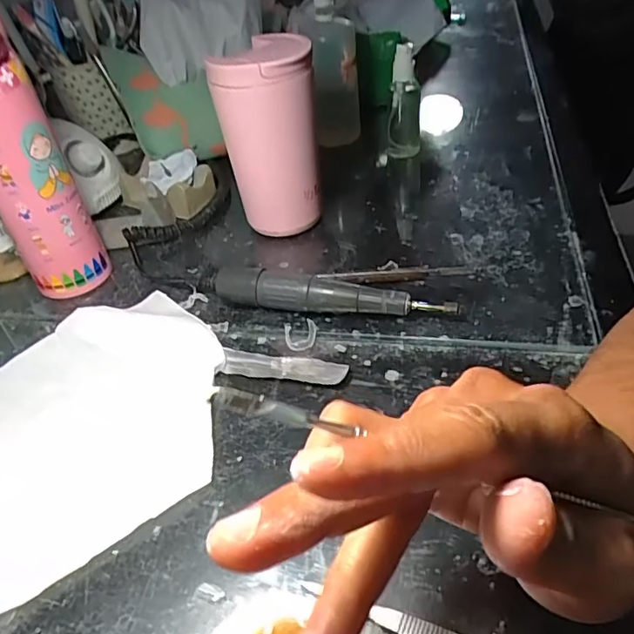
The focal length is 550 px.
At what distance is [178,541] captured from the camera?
11.45 inches

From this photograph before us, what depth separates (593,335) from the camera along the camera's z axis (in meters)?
0.37

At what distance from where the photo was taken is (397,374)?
0.36 meters

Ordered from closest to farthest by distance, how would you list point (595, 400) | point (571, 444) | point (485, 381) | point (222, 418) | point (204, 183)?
point (571, 444), point (485, 381), point (595, 400), point (222, 418), point (204, 183)

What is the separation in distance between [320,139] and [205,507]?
44.7 centimetres

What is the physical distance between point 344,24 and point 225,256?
28.2 centimetres

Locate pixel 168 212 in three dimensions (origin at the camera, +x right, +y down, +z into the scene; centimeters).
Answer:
(-14.4, -10.2, 53.6)

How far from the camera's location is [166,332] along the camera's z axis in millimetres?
402

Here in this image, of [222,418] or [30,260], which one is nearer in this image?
[222,418]

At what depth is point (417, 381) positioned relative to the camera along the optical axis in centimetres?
35.4

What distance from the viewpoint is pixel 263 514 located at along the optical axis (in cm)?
12.5

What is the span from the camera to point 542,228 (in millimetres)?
464

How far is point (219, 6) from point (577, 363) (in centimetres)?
47.8

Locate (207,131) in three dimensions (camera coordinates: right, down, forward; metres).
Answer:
(-0.117, -0.199, 0.590)

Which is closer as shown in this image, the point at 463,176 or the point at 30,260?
the point at 30,260

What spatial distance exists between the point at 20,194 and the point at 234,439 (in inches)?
9.53

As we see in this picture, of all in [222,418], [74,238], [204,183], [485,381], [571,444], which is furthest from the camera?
[204,183]

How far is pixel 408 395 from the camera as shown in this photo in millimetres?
347

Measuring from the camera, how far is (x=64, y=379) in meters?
0.39

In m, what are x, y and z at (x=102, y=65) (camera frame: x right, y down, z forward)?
(-0.234, -0.274, 0.602)

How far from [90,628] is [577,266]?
394 millimetres

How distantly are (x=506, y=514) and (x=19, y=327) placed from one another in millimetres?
426

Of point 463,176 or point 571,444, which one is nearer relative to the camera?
point 571,444
